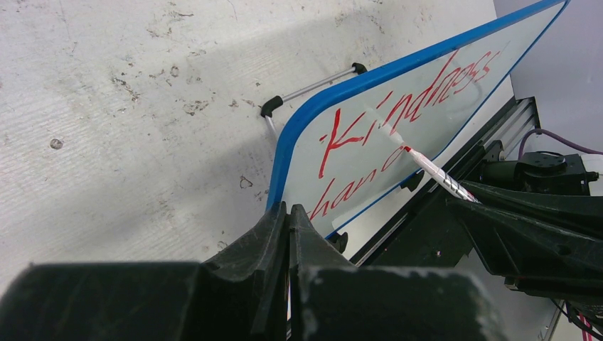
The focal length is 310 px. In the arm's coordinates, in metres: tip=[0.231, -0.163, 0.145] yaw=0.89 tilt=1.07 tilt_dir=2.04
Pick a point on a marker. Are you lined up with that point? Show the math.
Marker: at (436, 170)
Where the gripper would land if lowered vertically: (199, 199)
Offset right in the picture ≈ 0.153 m
Offset up in the picture ≈ 0.025 m
Picture right, in the arm's axes = (cos(yaw), sin(yaw)) = (cos(0.89), sin(0.89)) = (0.629, 0.777)
Picture up, in the arm's axes = (-sin(yaw), cos(yaw)) = (-0.777, 0.629)
Move = offset right × picture right + offset up × picture up = 0.153 × (0.629, 0.777) + 0.025 × (-0.777, 0.629) = (0.077, 0.135) m
Goal = tip + move = (0.231, -0.163) + (0.077, 0.135) = (0.308, -0.028) m
Length of the move = √(0.077² + 0.135²) = 0.155 m
Lined up (within 0.02 m)? 0.155 ≥ 0.02, so no
